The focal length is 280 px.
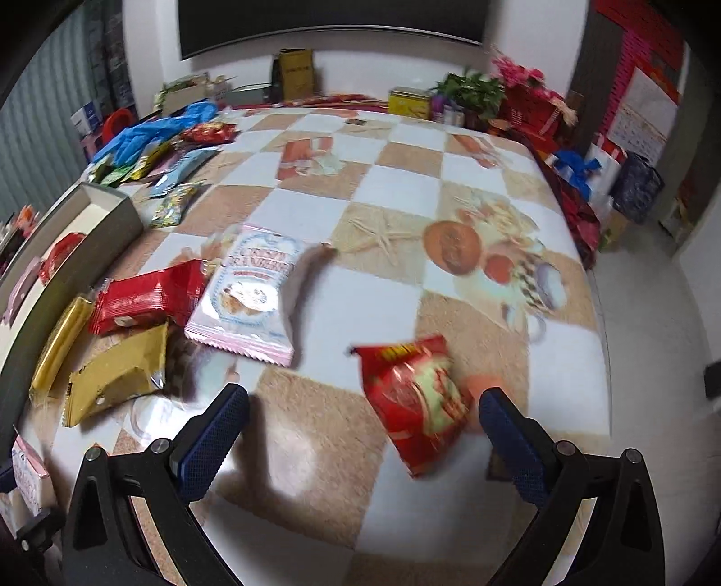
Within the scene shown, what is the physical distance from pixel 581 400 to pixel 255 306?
17.3cm

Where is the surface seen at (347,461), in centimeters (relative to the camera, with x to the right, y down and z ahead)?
(-0.7, 6.1, 9.9)

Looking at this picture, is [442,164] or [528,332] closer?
[528,332]

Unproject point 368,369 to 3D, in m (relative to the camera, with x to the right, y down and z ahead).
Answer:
(0.002, 0.019, 0.086)

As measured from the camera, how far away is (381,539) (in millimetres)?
80

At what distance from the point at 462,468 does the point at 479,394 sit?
35mm

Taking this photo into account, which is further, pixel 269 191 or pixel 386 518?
pixel 269 191

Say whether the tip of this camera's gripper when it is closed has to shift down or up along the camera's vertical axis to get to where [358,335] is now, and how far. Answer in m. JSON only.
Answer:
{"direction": "up", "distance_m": 0.024}

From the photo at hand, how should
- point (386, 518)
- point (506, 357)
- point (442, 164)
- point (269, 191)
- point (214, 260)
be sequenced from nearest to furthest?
point (386, 518) → point (506, 357) → point (214, 260) → point (269, 191) → point (442, 164)

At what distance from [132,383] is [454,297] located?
0.173 m

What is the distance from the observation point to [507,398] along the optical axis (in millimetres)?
92

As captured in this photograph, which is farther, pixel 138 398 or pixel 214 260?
pixel 214 260

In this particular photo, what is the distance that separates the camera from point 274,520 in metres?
0.082

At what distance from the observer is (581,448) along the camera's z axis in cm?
9.4

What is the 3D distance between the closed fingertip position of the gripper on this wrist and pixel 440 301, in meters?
0.059

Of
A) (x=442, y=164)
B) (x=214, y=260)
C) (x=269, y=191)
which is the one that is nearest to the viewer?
(x=214, y=260)

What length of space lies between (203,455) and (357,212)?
0.168 meters

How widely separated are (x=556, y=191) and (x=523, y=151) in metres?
0.323

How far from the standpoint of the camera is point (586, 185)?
843 mm

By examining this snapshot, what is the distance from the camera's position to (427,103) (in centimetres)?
86.8

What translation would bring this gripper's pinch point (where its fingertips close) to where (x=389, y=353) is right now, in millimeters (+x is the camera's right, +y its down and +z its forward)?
(7, -22, -43)

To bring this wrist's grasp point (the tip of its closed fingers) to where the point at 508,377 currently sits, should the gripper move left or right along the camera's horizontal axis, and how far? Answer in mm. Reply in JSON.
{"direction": "right", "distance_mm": 69}

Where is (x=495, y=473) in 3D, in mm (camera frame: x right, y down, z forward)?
(57, 71, 95)

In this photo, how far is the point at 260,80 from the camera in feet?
3.831

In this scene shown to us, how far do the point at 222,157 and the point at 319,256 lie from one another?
201 mm

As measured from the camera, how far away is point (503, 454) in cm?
8.0

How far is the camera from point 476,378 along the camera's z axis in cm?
12.0
